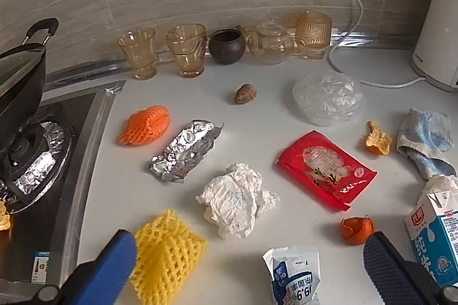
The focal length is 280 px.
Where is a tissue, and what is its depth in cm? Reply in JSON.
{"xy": [235, 197], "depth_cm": 31.2}
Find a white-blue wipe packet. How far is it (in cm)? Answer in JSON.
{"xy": [293, 266], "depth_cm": 25.4}
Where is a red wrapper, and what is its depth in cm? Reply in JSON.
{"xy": [313, 160], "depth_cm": 36.7}
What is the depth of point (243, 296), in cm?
26.7
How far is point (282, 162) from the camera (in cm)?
36.6
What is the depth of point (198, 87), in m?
0.494
